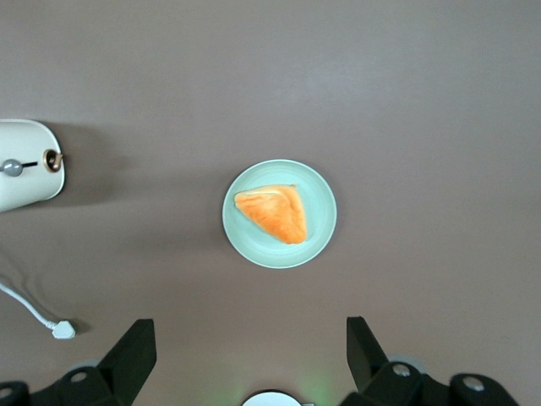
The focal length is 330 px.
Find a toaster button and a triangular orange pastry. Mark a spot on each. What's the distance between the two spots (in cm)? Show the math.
Toaster button: pixel (12, 167), depth: about 42.9 cm
Triangular orange pastry: pixel (272, 213), depth: about 54.9 cm
Offset across the image: about 35.2 cm
Depth offset = 54.9 - 42.9 = 12.0 cm
Total distance = sqrt(offset across the image^2 + depth offset^2) = sqrt(35.2^2 + 12.0^2) = 37.2 cm
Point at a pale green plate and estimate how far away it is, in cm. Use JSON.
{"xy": [321, 222], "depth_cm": 58.9}
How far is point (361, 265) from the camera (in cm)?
62.0
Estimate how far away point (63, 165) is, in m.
0.573
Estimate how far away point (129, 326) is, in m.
0.647
